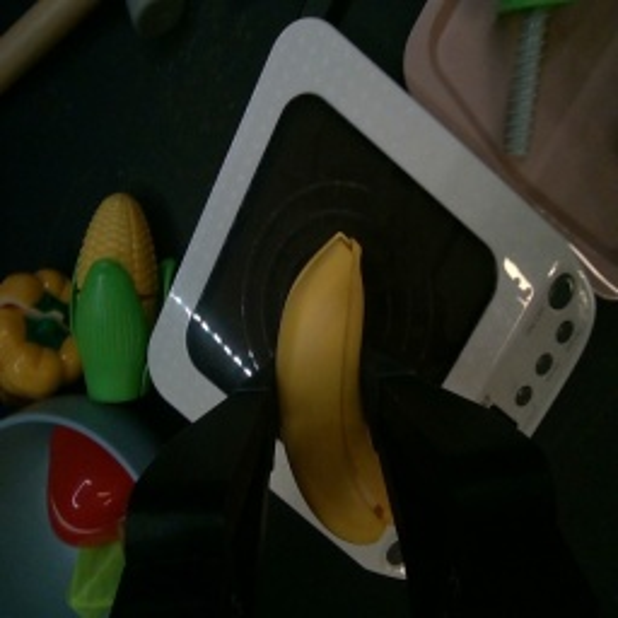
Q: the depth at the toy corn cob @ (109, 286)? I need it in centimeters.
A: Roughly 17.2 cm.
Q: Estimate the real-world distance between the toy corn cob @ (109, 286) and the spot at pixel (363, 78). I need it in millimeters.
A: Roughly 131 mm.
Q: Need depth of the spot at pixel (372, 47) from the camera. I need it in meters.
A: Roughly 0.171 m.
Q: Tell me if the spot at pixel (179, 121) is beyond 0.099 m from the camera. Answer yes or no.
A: Yes.
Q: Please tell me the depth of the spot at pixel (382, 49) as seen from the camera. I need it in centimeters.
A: Roughly 17.1 cm.
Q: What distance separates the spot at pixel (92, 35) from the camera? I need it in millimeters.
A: Roughly 187 mm.
